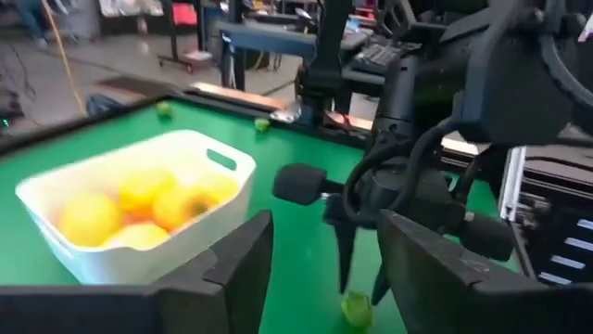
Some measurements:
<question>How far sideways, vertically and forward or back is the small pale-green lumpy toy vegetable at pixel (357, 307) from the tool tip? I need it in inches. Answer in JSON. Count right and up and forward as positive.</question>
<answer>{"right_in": 1.6, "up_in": -5.9, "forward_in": 4.4}</answer>
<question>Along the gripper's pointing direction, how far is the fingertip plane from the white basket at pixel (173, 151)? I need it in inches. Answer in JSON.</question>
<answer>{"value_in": 12.6}</answer>
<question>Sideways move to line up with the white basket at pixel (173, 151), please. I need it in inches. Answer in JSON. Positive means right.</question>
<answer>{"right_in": -7.6}</answer>
